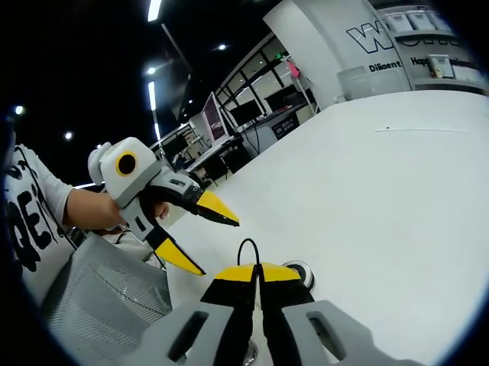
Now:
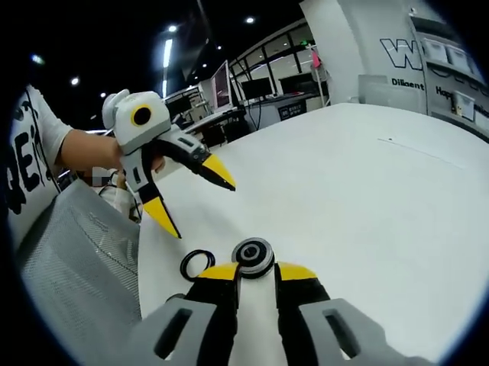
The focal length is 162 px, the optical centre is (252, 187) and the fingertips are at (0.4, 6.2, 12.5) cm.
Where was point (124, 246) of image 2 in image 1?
[152, 292]
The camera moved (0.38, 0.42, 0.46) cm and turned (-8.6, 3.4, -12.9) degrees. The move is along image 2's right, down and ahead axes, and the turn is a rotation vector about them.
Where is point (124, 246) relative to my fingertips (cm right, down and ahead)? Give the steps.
Match in image 1: (152, 292)
Lens distortion: too large to triangulate
Depth by eye ~ 22.1 cm
Right of the camera ~ -24.1 cm
Down from the camera ~ 11.3 cm
Offset = (right, down, depth) - fingertips = (-24.1, 11.3, 22.1) - (0.4, 6.2, 12.5) = (-24.5, 5.1, 9.6) cm
Between the fingers? no
